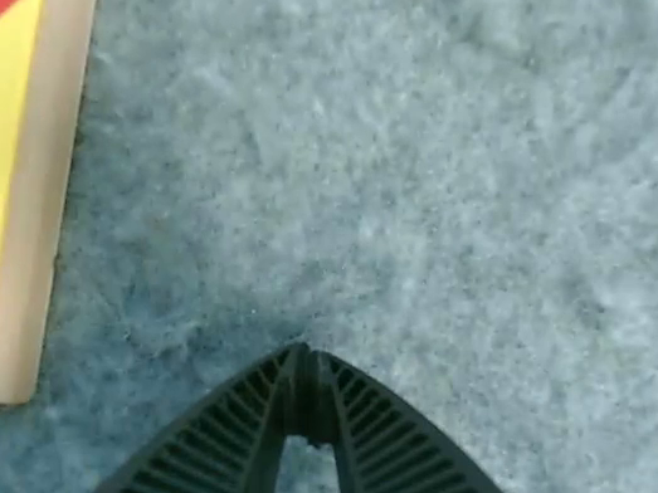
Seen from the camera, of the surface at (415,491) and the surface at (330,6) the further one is the surface at (330,6).
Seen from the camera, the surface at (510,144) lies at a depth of 14 cm.
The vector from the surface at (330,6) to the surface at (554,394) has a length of 11 cm.
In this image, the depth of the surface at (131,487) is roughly 8 cm.
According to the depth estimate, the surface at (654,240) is 13 cm from the camera.
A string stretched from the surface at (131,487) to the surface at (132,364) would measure 6 cm.
